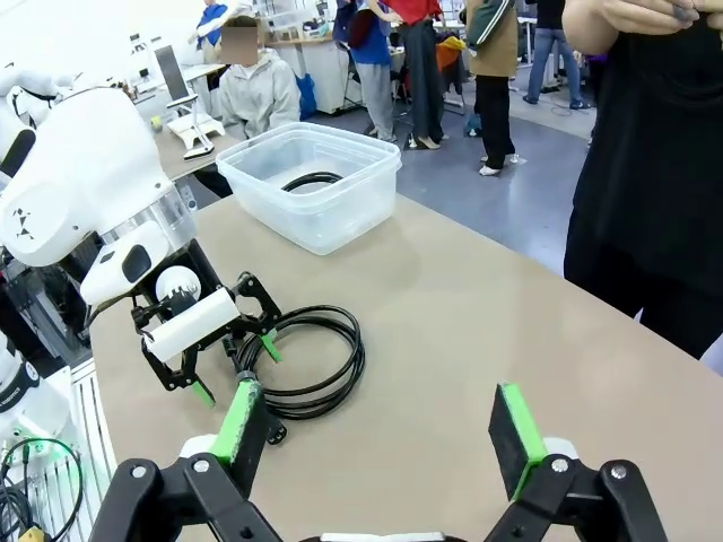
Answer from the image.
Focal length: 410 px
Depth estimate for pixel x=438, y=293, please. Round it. Roughly 53 cm.
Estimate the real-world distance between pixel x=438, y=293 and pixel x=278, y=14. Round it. 433 cm
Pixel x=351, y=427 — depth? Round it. Close to 40 cm.
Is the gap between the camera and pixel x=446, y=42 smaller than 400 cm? Yes.
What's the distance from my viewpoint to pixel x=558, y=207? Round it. 230 cm from the camera.
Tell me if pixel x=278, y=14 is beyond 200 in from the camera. No.
